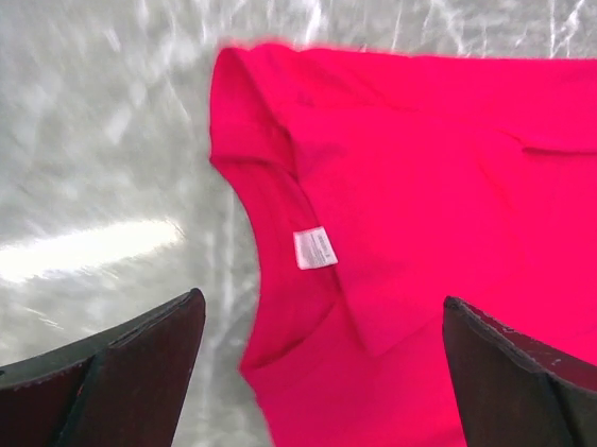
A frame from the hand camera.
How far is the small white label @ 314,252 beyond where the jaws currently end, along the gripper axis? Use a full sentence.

The gripper's remaining advance to be level with the small white label @ 314,252 is 0.10 m.

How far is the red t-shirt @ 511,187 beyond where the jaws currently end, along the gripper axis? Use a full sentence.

The gripper's remaining advance to be level with the red t-shirt @ 511,187 is 0.19 m.

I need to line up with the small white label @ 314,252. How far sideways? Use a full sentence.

Relative to the jaws, the side-to-side position of the small white label @ 314,252 is 0.01 m left.

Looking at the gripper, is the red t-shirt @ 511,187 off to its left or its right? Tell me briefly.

The red t-shirt @ 511,187 lies to the gripper's right.

